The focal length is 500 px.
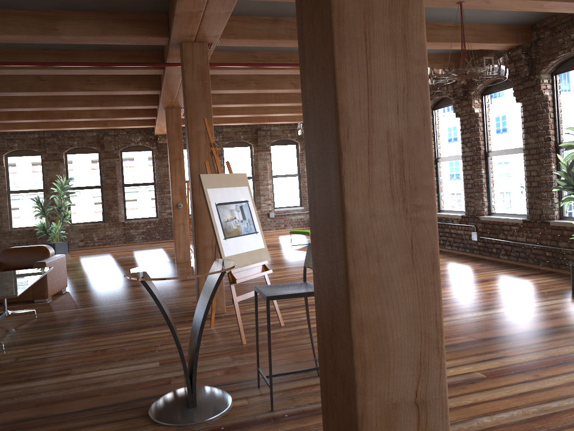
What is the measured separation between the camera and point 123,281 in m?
8.21

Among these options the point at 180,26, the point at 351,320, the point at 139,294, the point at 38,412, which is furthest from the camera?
the point at 139,294

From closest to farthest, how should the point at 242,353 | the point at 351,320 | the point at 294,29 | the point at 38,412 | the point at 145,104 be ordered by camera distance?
the point at 351,320 < the point at 38,412 < the point at 242,353 < the point at 294,29 < the point at 145,104

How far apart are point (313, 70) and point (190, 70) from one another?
4366mm

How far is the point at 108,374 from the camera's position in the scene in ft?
13.0

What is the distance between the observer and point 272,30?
19.1ft

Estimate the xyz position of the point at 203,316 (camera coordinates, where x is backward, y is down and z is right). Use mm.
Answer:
(-3108, 777, -521)

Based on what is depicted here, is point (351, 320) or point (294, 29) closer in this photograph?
point (351, 320)

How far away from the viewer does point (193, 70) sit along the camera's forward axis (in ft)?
18.3

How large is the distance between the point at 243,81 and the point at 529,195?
4.95m

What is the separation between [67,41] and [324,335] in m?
5.06

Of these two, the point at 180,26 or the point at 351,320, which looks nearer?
the point at 351,320

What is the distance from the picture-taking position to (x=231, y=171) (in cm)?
508

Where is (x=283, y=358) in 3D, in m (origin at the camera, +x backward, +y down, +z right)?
(-4.05, 1.35, -0.03)

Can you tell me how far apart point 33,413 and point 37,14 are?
389cm

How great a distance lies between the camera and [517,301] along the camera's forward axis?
536cm

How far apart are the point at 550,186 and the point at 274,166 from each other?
31.6 ft

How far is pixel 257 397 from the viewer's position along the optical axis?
3.34 m

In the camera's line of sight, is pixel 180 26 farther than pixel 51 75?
No

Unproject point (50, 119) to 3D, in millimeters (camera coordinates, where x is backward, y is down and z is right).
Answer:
(-10541, -1554, -5027)

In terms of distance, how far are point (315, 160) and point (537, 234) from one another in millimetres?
6537

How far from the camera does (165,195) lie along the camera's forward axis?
14465 mm

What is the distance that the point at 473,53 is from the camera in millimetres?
4617
